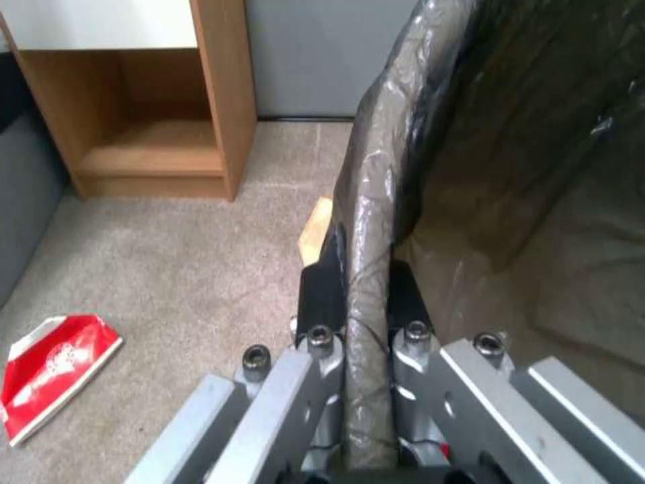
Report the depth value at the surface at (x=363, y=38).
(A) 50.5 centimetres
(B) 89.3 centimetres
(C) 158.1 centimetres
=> (B)
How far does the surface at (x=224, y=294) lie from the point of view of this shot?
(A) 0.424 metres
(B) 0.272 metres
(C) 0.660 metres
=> (C)
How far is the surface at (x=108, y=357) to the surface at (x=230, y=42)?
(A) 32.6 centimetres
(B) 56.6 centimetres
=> (B)
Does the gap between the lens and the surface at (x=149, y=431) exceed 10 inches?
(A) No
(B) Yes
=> (B)
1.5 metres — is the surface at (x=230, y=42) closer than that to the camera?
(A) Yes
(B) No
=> (A)
